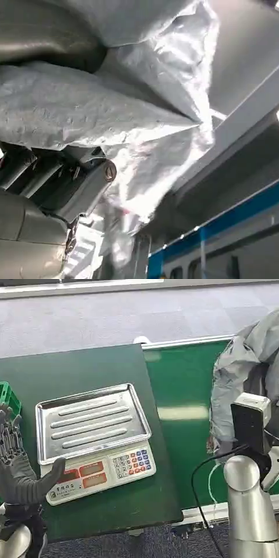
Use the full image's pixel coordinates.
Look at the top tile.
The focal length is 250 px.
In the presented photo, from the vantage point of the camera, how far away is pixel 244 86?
2.605 metres

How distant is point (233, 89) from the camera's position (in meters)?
2.628

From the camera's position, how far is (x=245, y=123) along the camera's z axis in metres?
2.940

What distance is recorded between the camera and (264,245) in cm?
275.3

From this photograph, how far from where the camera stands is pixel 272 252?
267.6 centimetres

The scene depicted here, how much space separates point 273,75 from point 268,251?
5.665 ft

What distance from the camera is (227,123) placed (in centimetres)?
295.9

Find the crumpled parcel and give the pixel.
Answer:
(60, 111)

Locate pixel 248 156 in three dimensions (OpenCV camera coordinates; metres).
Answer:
(1.232, 0.199, 3.088)

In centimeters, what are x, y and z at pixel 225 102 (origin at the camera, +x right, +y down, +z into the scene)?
(88.1, -38.3, 276.8)

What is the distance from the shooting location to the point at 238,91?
264.0cm

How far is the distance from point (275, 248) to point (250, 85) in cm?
161.4

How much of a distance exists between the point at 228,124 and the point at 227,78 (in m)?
0.628

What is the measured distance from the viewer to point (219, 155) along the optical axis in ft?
10.972

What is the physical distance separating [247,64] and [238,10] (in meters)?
0.531
